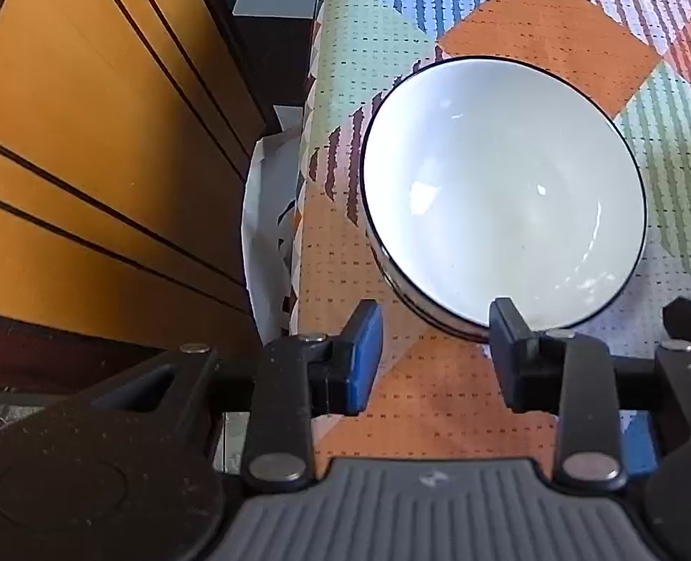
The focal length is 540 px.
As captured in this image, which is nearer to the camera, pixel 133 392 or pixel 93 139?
pixel 133 392

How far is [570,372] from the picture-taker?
8.5 centimetres

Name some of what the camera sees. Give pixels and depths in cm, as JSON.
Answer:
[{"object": "patterned tablecloth", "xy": [539, 18], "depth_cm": 33.1}]

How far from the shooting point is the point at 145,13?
362 millimetres

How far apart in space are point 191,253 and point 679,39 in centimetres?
43.4

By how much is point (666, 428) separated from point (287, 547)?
0.209ft

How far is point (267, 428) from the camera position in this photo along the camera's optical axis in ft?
0.25

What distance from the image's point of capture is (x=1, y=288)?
8.37 inches

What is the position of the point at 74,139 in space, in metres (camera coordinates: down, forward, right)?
(-0.079, 0.295, -0.172)

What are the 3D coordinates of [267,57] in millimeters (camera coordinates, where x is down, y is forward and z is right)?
(-542, 1242, -206)

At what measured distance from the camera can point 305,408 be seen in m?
0.08

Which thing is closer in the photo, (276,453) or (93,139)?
(276,453)

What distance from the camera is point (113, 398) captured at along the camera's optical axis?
0.274 feet

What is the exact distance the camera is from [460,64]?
0.705 feet

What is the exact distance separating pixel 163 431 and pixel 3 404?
0.594ft

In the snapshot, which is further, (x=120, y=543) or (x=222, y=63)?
(x=222, y=63)

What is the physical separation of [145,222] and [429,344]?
0.22m

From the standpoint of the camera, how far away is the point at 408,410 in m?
0.27
